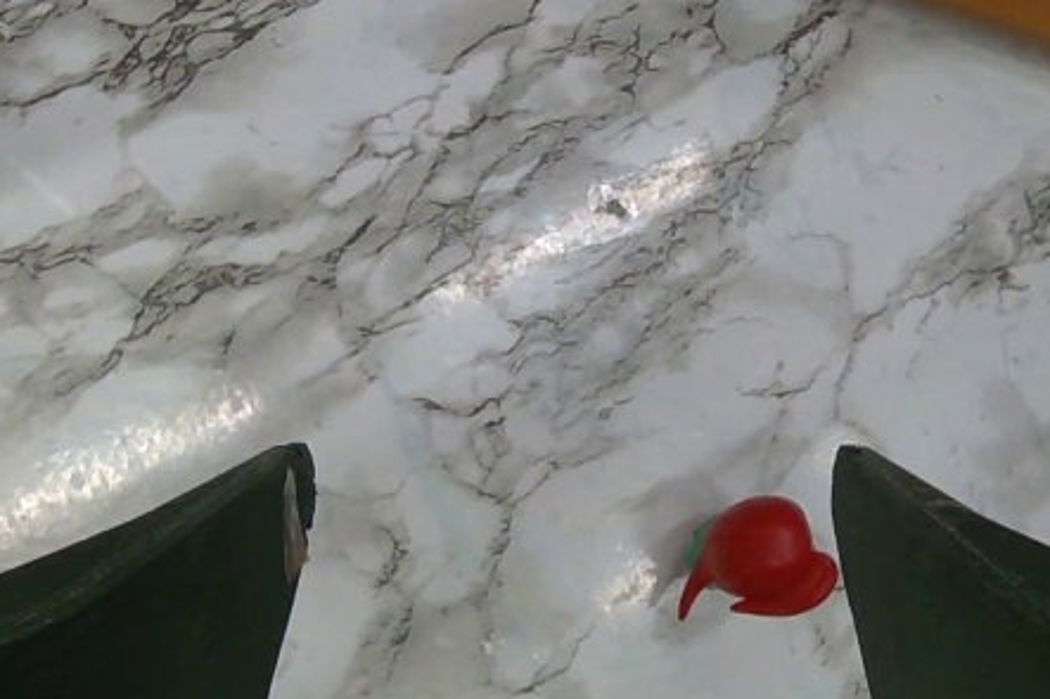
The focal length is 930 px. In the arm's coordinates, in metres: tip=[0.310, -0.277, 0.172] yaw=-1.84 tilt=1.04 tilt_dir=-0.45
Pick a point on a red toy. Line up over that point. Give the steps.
Red toy: pixel (766, 555)
Spot straight below the gripper: (449, 475)
Error right in the picture ≈ 0.089 m
Error up in the picture ≈ -0.024 m
Picture right, in the arm's axes = (cos(yaw), sin(yaw)) = (cos(-1.84), sin(-1.84)) = (-0.266, -0.964)
Picture up, in the arm's axes = (-sin(yaw), cos(yaw)) = (0.964, -0.266)
Move = error right × picture right + error up × picture up = 0.089 × (-0.266, -0.964) + (-0.024) × (0.964, -0.266) = (-0.047, -0.079) m
Target = tip + move = (0.310, -0.277) + (-0.047, -0.079) = (0.263, -0.356) m
Distance to move = √((-0.047)² + (-0.079)²) = 0.092 m
Lined up before the move (within 0.02 m)? 0.092 ≥ 0.02, so no
